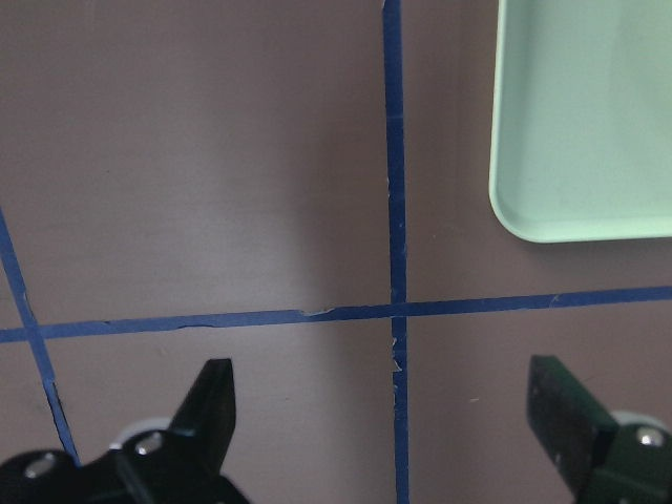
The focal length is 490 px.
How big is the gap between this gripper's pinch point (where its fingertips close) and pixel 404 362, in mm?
177

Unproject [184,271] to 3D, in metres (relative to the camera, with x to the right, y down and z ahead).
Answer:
(-0.100, 0.013, 0.306)

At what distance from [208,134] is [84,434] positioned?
0.769 ft

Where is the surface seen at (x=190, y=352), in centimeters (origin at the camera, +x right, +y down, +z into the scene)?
(-10.2, 6.8, 32.5)

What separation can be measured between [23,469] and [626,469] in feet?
0.36

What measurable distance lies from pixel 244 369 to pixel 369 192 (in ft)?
0.48

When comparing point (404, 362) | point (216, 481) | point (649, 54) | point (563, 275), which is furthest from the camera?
point (404, 362)

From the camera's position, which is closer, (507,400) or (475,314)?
(475,314)

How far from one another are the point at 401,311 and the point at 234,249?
112mm

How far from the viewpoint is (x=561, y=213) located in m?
0.29

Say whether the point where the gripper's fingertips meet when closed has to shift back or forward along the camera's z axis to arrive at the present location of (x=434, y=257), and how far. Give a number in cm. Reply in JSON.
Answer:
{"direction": "forward", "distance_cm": 14.5}

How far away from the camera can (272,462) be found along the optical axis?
0.36 m

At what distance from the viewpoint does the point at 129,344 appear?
0.32 metres

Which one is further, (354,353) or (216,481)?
(354,353)

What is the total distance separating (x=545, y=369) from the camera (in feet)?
0.43

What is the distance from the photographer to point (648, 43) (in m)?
0.26

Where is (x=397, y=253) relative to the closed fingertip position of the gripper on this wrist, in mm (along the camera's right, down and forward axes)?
(21, -37, 143)

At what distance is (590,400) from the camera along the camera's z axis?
0.378 ft

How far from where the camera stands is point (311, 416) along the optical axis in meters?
0.34

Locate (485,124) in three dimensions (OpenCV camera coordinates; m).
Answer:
(0.079, -0.071, 0.277)

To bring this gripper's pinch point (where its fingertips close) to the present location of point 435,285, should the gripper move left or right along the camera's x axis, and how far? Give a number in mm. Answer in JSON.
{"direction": "right", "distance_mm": 46}

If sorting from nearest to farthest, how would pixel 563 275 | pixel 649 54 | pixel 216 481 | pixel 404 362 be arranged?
pixel 216 481 < pixel 649 54 < pixel 563 275 < pixel 404 362

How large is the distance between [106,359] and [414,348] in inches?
8.06

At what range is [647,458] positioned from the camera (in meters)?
0.09

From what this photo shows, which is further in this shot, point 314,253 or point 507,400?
point 507,400

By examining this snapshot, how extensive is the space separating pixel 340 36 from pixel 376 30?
19mm

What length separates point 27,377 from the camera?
0.33 metres
